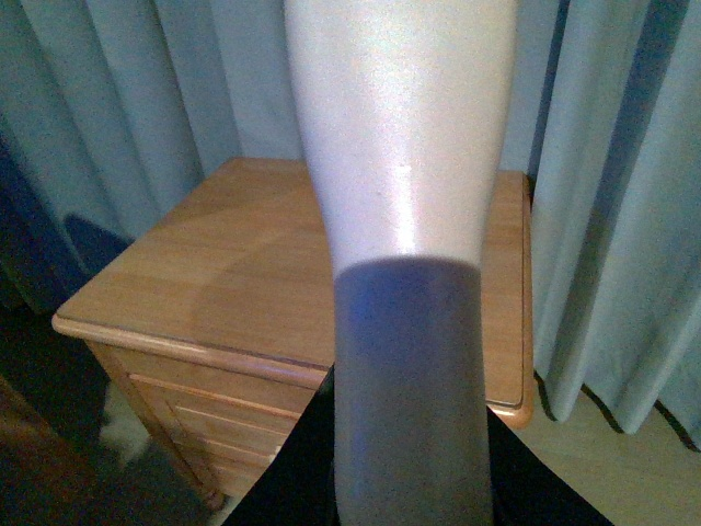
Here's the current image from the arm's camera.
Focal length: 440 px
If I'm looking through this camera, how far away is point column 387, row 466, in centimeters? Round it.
Point column 387, row 466 sits about 6 centimeters away.
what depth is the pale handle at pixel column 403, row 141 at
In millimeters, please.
It's about 68 millimeters away.
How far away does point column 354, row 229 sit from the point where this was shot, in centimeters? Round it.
Approximately 7 centimeters.
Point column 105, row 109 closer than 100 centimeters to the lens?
Yes
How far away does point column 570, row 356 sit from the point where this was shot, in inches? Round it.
It's about 29 inches away.
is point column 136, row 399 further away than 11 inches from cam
Yes
